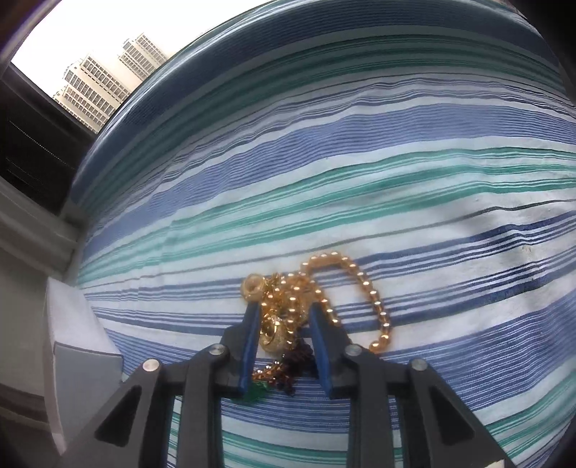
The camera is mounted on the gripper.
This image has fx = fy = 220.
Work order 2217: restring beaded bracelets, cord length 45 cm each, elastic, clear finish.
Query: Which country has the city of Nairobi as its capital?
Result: Nairobi is the capital of Kenya.
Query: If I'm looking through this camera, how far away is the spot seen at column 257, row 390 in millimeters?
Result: 117
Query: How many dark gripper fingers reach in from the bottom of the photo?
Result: There are two dark gripper fingers.
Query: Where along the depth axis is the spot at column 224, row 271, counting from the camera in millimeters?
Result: 165
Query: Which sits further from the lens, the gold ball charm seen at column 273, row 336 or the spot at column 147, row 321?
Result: spot at column 147, row 321
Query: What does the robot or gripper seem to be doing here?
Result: It seems to be picking up beaded jewelry from a striped cloth.
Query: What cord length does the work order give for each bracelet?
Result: 45 cm
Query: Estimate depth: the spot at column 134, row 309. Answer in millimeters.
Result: 203
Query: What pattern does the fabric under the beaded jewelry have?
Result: Wavy blue, green and white stripes
